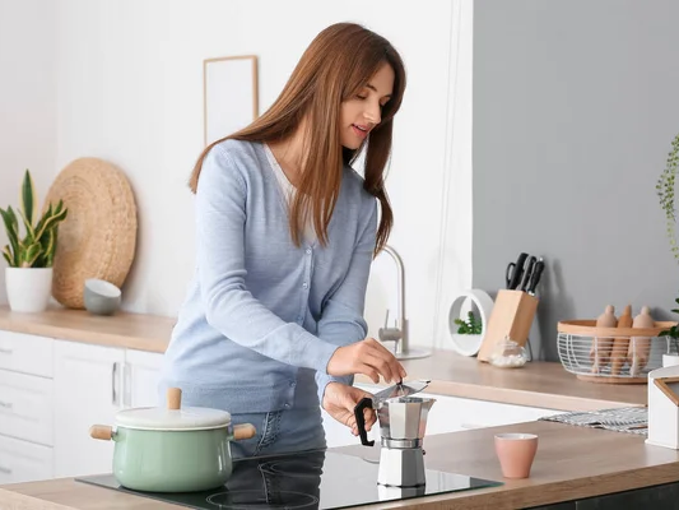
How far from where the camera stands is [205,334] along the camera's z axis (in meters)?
3.26

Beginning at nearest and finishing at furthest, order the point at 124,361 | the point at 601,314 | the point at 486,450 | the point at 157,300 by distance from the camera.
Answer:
the point at 486,450 → the point at 601,314 → the point at 124,361 → the point at 157,300

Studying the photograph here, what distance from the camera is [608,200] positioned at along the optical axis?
16.1 ft

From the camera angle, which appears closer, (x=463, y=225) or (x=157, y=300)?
(x=463, y=225)

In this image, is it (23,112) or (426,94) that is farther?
(23,112)

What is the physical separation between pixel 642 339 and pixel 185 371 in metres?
1.60

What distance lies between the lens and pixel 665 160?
4.69 metres

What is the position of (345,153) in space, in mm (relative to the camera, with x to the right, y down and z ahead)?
(13, -199, 3502)

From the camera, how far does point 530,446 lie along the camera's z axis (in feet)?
8.93

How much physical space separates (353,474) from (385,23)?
3.20 m

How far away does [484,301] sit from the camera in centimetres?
519

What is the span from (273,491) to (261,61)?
3.91m

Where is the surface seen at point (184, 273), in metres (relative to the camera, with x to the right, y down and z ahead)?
(-0.60, 0.07, 6.85)

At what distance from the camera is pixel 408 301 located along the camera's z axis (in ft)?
18.8

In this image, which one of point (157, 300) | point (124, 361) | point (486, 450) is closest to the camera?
point (486, 450)

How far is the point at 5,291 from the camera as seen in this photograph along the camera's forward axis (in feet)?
24.5

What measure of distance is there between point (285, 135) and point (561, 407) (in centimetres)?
119

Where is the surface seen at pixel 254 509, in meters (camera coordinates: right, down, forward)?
(-0.12, 0.35, 2.46)

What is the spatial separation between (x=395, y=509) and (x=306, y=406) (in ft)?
3.18

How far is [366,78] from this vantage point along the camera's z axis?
3.22m

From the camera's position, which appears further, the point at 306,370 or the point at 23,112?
the point at 23,112

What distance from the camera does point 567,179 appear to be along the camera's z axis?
503cm

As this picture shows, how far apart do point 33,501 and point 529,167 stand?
115 inches
